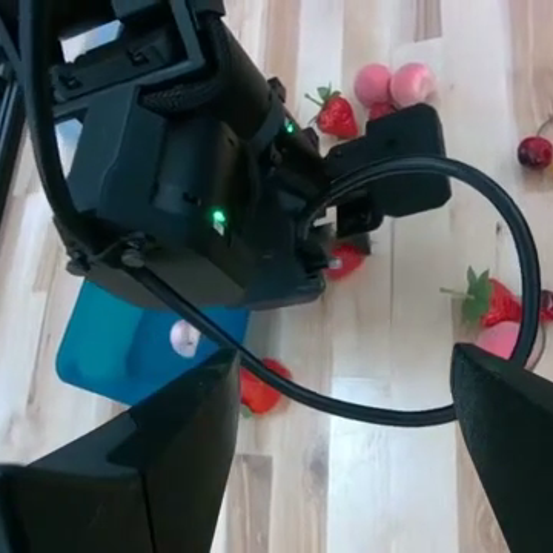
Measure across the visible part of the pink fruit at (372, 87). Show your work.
True size ~ 3.2 cm
Edge pixels: (372, 65), (372, 105)
Size in pixels = 105 - 65 = 40 px
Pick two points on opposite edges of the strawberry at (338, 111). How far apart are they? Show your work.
True size ~ 3.0 cm
Edge pixels: (317, 120), (351, 107)
Size in pixels = sqrt((351 - 317)**2 + (120 - 107)**2) = 36 px
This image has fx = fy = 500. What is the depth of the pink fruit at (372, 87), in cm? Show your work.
Distance from the camera = focal length * true size / size in pixels = 500 * 3.2 / 40 = 40.0 cm
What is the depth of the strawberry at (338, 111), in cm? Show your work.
Distance from the camera = focal length * true size / size in pixels = 500 * 3.0 / 36 = 41.7 cm
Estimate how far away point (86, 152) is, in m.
0.17
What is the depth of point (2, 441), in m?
0.47
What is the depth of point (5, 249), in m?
0.55
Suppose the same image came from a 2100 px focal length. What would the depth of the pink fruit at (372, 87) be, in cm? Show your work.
Distance from the camera = focal length * true size / size in pixels = 2100 * 3.2 / 40 = 168.0 cm
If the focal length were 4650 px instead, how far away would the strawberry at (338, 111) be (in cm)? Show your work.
Distance from the camera = focal length * true size / size in pixels = 4650 * 3.0 / 36 = 387.5 cm
